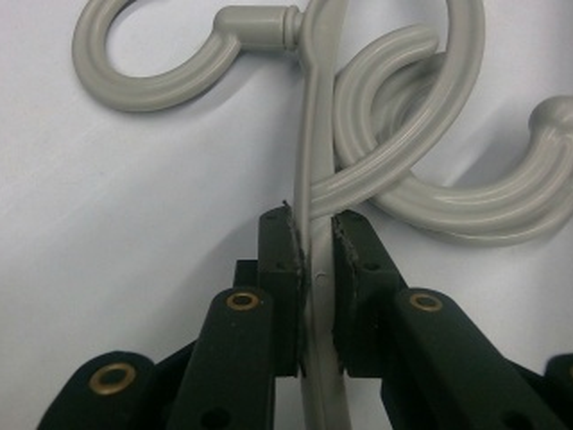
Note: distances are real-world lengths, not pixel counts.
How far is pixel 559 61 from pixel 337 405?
0.133 metres

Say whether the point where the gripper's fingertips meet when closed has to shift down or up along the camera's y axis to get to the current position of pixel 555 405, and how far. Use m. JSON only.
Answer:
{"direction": "down", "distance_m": 0.020}

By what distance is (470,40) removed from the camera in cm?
9.5

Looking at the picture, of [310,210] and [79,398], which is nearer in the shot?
[79,398]

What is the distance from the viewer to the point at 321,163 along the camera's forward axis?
0.094 metres

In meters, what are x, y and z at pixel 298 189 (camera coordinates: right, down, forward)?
(0.003, -0.006, 0.092)

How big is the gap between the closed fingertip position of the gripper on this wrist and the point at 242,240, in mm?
20

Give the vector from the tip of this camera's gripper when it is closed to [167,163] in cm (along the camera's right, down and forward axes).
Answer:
(-4.6, -2.5, 1.5)

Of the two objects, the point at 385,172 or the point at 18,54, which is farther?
the point at 18,54

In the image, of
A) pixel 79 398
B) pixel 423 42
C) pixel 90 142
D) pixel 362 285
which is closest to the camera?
pixel 79 398

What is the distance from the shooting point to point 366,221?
90mm

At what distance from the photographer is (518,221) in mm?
106

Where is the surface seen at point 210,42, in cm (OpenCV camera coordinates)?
(-2.5, -5.7, 12.7)

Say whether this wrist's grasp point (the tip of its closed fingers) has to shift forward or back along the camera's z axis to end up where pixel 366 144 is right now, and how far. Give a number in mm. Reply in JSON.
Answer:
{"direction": "back", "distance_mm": 18}

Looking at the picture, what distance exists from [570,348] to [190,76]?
140 millimetres

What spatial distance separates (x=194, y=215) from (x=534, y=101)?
11.6cm

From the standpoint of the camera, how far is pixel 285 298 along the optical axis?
2.98 inches

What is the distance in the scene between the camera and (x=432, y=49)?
100mm

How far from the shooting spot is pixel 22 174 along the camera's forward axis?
0.428 ft

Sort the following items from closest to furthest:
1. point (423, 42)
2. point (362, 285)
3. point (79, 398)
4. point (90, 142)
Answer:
point (79, 398) → point (362, 285) → point (423, 42) → point (90, 142)

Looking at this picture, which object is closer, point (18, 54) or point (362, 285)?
point (362, 285)

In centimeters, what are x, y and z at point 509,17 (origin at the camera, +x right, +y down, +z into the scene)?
(7.9, -7.0, 13.9)

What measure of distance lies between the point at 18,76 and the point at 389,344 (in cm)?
16.0

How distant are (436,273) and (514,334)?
0.025 meters

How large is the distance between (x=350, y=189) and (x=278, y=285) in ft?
0.097

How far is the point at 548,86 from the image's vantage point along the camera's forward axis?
0.425ft

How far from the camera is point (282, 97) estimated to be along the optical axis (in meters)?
0.134
